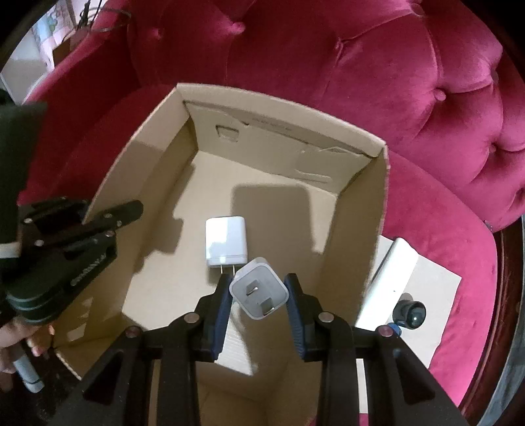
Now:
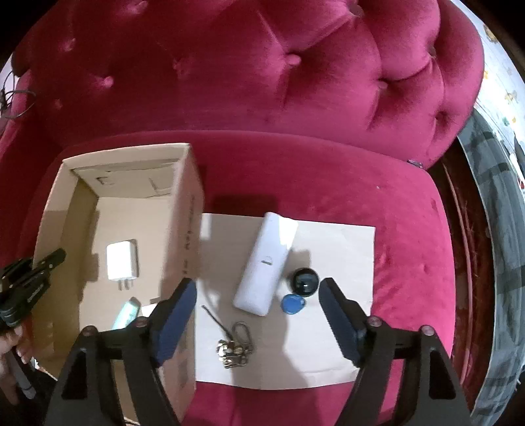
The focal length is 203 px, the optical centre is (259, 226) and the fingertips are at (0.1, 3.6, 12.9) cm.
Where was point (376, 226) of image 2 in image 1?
[461, 277]
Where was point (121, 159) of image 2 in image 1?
[285, 117]
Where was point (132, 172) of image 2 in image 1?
[281, 139]
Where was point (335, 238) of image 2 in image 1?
[435, 278]
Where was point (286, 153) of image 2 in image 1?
[413, 182]
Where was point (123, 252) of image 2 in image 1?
[234, 231]
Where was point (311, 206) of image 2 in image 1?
[425, 242]
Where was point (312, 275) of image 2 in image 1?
[422, 310]
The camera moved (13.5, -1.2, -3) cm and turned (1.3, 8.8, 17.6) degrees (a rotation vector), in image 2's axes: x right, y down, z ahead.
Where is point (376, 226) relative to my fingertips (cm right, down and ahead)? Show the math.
Match in image 1: (461, 277)
Lens distortion: too large to triangulate
Estimated depth ≈ 29.9 cm
Right of the camera ≈ 19.8 cm
Down from the camera ≈ 0.1 cm
From the fingertips = (right, down, depth) − fingertips = (19.8, 0.1, 29.9) − (0.1, 3.6, 12.9) = (19.7, -3.5, 17.0) cm
Between the fingers? no
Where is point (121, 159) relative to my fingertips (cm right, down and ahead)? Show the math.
Match in image 1: (285, 117)
Lens distortion: too large to triangulate
Estimated depth ≈ 19.4 cm
Right of the camera ≈ -16.7 cm
Down from the camera ≈ -8.2 cm
From the fingertips = (right, down, depth) − fingertips = (-16.7, -8.2, 19.4) − (0.1, 3.6, 12.9) = (-16.8, -11.8, 6.5) cm
Between the fingers? no
